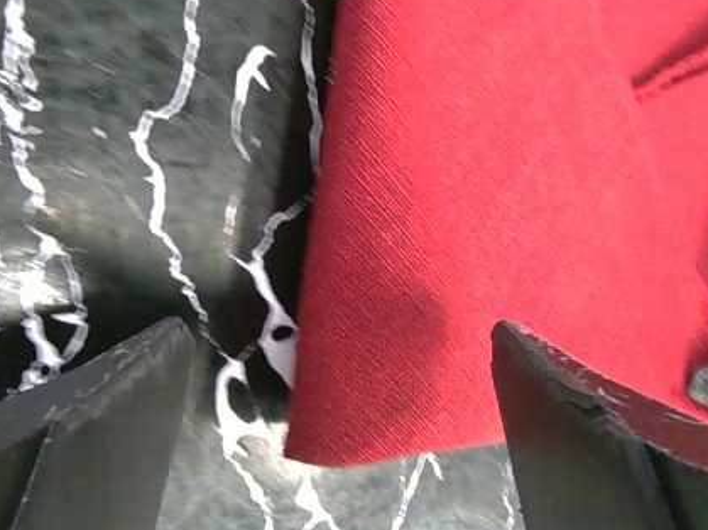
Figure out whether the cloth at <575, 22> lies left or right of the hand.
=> Right.
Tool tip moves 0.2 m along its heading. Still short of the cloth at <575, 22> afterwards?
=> Nope.
